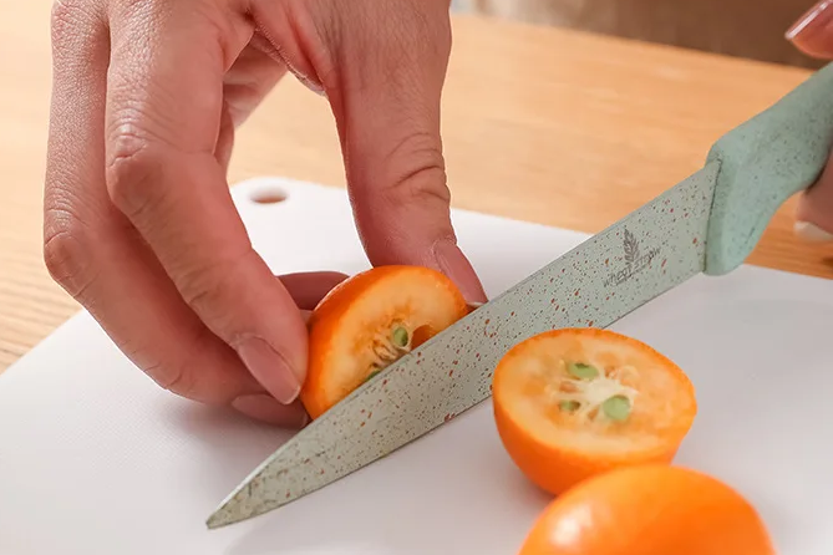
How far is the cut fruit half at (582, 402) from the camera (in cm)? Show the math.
Edge pixels: (492, 408), (697, 408)
Physical size ≈ 3.3 cm
Apparent size = 697 - 492 = 205 px
Focal length ≈ 2560 px
Distance = focal length × physical size / apparent size = 2560 × 3.3 / 205 = 41.2 cm
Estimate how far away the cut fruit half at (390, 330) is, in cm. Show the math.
Edge pixels: (299, 398), (458, 289)
Physical size ≈ 3.1 cm
Apparent size = √((458 - 299)² + (398 - 289)²) = 193 px
Distance = focal length × physical size / apparent size = 2560 × 3.1 / 193 = 41.1 cm
